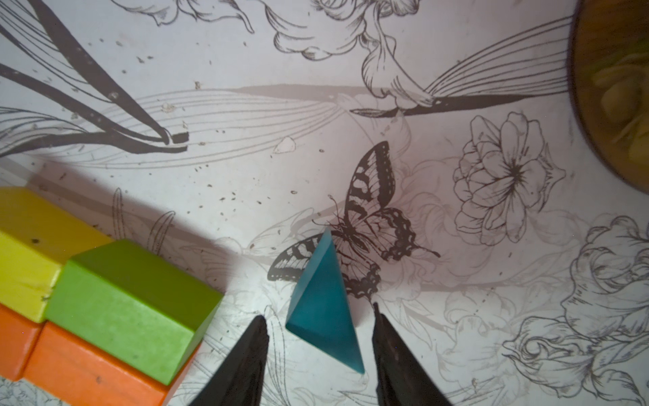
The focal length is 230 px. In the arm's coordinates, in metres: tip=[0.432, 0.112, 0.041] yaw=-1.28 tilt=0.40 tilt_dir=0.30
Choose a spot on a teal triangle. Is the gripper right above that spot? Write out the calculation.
Teal triangle: at (318, 320)
Going straight down, the gripper lands at: (320, 328)
Offset right in the picture ≈ -0.001 m
Offset up in the picture ≈ 0.003 m
Picture right, in the arm's axes = (cos(yaw), sin(yaw)) = (cos(-1.28), sin(-1.28)) = (0.287, -0.958)
Picture up, in the arm's axes = (-sin(yaw), cos(yaw)) = (0.958, 0.287)
Move = offset right · picture right + offset up · picture up = -0.001 · (0.287, -0.958) + 0.003 · (0.958, 0.287) = (0.003, 0.002) m
Goal = tip + move = (0.432, 0.112) + (0.003, 0.002) = (0.435, 0.114) m
Length of the move = √(0.003² + 0.002²) = 0.004 m
Lined up (within 0.02 m)? 0.004 < 0.02, so yes
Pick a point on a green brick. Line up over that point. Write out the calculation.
Green brick: at (125, 300)
Going straight down, the gripper lands at: (320, 328)
Offset right in the picture ≈ -0.084 m
Offset up in the picture ≈ 0.009 m
Picture right, in the arm's axes = (cos(yaw), sin(yaw)) = (cos(-1.28), sin(-1.28)) = (0.287, -0.958)
Picture up, in the arm's axes = (-sin(yaw), cos(yaw)) = (0.958, 0.287)
Move = offset right · picture right + offset up · picture up = -0.084 · (0.287, -0.958) + 0.009 · (0.958, 0.287) = (-0.015, 0.083) m
Goal = tip + move = (0.432, 0.112) + (-0.015, 0.083) = (0.417, 0.195) m
Length of the move = √((-0.015)² + 0.083²) = 0.084 m
Lined up before moving (within 0.02 m)? 0.084 ≥ 0.02, so no
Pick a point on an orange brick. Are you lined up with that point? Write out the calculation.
Orange brick: at (71, 368)
Going straight down, the gripper lands at: (320, 328)
Offset right in the picture ≈ -0.110 m
Offset up in the picture ≈ -0.020 m
Picture right, in the arm's axes = (cos(yaw), sin(yaw)) = (cos(-1.28), sin(-1.28)) = (0.287, -0.958)
Picture up, in the arm's axes = (-sin(yaw), cos(yaw)) = (0.958, 0.287)
Move = offset right · picture right + offset up · picture up = -0.110 · (0.287, -0.958) + (-0.020) · (0.958, 0.287) = (-0.051, 0.100) m
Goal = tip + move = (0.432, 0.112) + (-0.051, 0.100) = (0.381, 0.212) m
Length of the move = √((-0.051)² + 0.100²) = 0.112 m
Lined up (within 0.02 m)? 0.112 ≥ 0.02, so no
